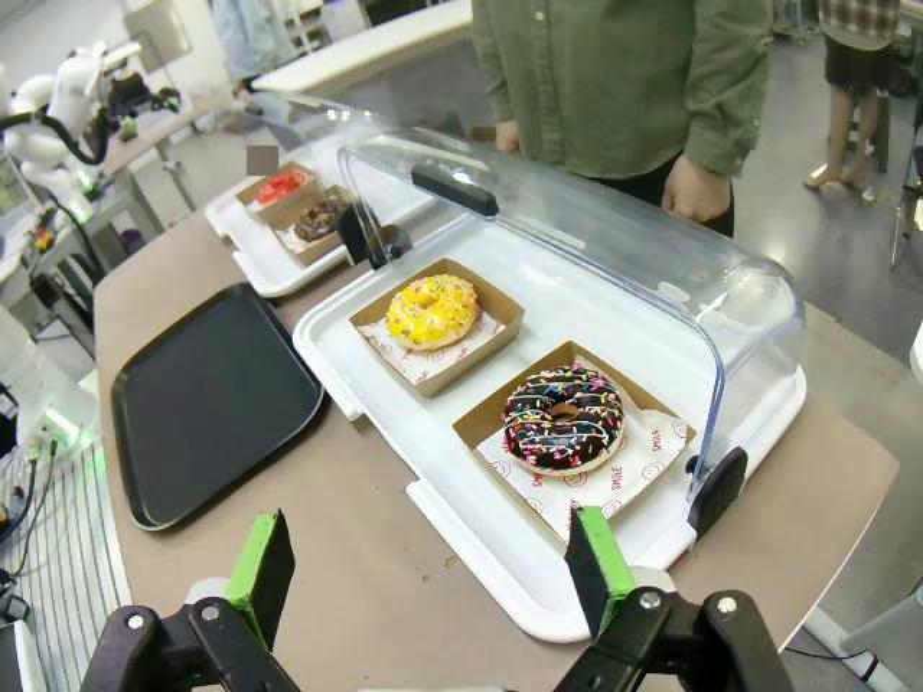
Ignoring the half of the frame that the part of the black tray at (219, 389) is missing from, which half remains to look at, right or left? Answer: left
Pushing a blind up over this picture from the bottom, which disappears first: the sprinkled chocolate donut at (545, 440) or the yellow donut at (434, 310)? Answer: the sprinkled chocolate donut
